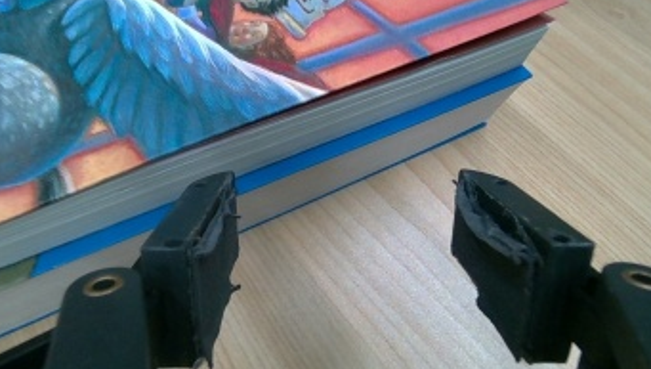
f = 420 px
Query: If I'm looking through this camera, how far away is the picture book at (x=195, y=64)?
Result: 11.5 cm
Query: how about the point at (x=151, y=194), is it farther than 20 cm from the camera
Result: no
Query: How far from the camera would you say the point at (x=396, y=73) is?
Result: 12.1 cm
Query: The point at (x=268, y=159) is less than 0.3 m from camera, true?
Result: yes
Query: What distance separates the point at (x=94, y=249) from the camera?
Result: 10.7 cm
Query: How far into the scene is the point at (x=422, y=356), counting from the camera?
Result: 13.9 cm
